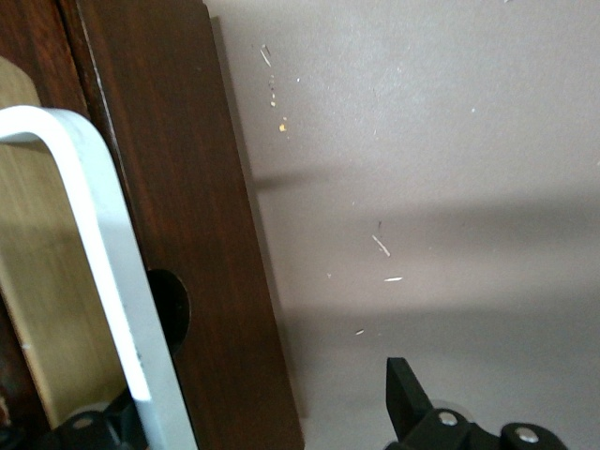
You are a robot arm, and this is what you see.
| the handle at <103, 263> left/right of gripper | left |
